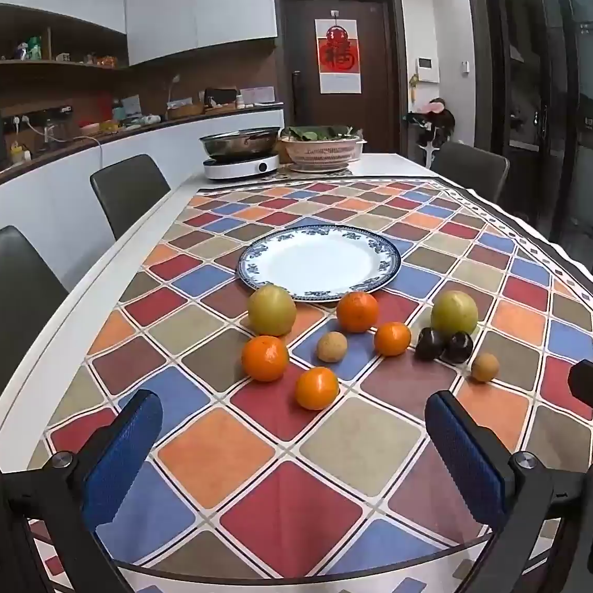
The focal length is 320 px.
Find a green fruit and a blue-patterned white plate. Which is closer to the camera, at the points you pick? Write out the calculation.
Green fruit: pixel (272, 311), depth ≈ 29.6 cm
Blue-patterned white plate: pixel (327, 261), depth ≈ 43.1 cm
Depths: 29.6 < 43.1
Closer to the camera: green fruit
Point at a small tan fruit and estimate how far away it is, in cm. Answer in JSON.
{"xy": [333, 344], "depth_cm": 27.1}
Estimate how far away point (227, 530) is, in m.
0.16
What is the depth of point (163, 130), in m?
1.77
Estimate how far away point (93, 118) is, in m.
1.60
